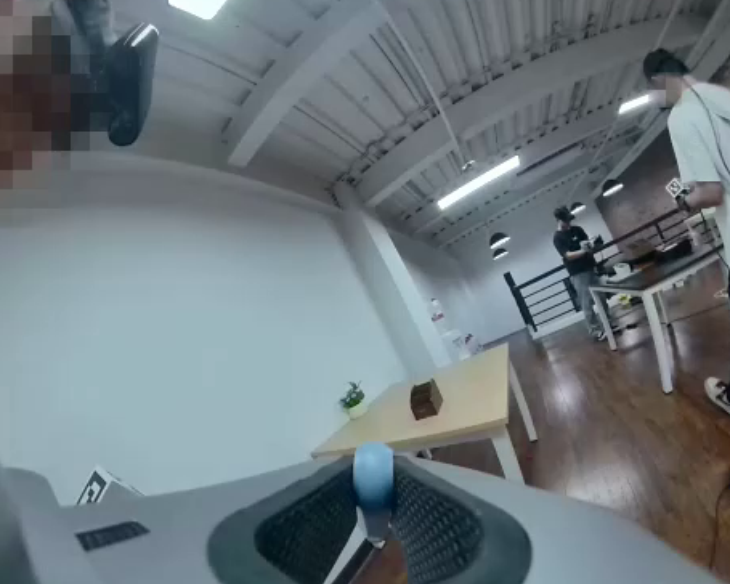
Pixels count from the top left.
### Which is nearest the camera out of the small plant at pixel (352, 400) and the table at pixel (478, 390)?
table

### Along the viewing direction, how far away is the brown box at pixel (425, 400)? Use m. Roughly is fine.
0.9

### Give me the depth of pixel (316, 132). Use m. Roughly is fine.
1.9

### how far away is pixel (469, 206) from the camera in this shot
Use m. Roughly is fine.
4.4

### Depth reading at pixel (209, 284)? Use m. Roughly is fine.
1.2

